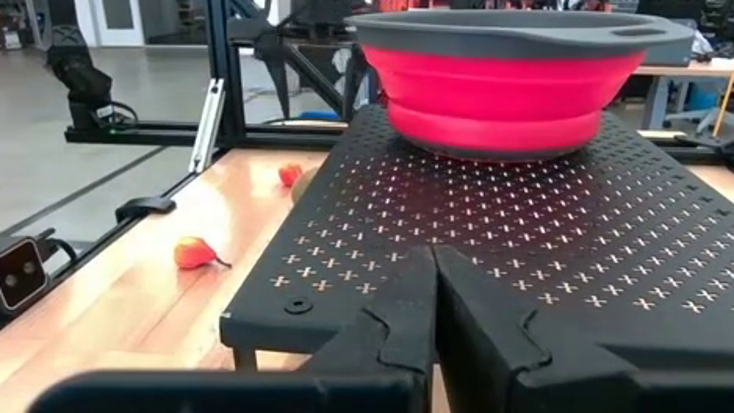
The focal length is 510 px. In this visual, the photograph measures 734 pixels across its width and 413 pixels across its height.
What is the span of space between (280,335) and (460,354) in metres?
0.110

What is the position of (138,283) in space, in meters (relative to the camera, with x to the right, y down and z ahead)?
(-0.243, 0.082, 0.534)

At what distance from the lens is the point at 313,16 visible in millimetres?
518

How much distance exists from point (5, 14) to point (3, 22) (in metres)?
0.089

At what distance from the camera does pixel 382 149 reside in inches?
13.92

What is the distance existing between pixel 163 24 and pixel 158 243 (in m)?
5.335

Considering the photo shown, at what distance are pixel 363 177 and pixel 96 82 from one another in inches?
38.25

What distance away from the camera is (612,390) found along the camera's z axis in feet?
0.118

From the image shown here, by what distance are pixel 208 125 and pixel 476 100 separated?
29.49 inches

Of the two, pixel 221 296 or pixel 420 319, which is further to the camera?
pixel 221 296

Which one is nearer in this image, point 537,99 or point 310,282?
point 310,282

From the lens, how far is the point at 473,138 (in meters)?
0.311

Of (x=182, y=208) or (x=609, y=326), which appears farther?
(x=182, y=208)

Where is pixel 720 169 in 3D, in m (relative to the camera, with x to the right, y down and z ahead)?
(0.577, -0.059, 0.753)

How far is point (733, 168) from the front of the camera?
0.756 m

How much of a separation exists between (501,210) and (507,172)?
57mm

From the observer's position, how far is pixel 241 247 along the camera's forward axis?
23.77 inches

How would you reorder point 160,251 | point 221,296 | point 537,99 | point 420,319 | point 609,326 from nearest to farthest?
point 420,319 < point 609,326 < point 537,99 < point 221,296 < point 160,251

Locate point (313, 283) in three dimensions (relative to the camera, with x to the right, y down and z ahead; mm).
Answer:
(-21, 31, 199)

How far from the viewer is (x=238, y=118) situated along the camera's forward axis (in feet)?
3.276

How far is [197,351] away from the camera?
43.8 cm

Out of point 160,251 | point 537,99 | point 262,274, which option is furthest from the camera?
point 160,251

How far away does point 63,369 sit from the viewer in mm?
419
